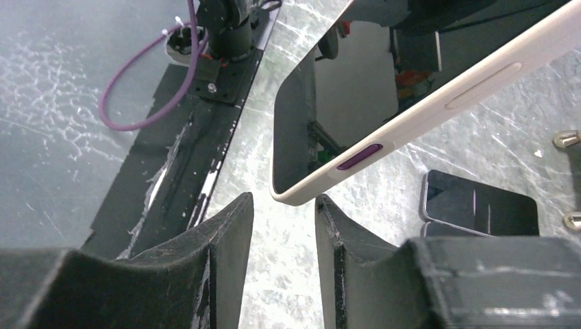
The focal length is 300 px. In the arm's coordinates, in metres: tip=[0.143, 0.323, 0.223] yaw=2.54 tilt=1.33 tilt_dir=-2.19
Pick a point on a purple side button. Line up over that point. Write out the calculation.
Purple side button: pixel (359, 156)
Where the gripper would land: (284, 200)
Offset right in the image ≈ 0.022 m
Offset up in the image ≈ -0.004 m
Image right, in the arm's axes = (cos(yaw), sin(yaw)) = (cos(2.54), sin(2.54)) = (-0.824, 0.566)
Image up, in the arm's axes = (-sin(yaw), cos(yaw)) = (-0.566, -0.824)
Move = offset right × image right + offset up × image up = 0.022 × (-0.824, 0.566) + (-0.004) × (-0.566, -0.824) = (-0.016, 0.016) m
Goal = tip + move = (0.143, 0.323) + (-0.016, 0.016) = (0.127, 0.339) m
Distance to move = √((-0.016)² + 0.016²) = 0.023 m
Lined up before the move (within 0.02 m)? 0.023 ≥ 0.02, so no
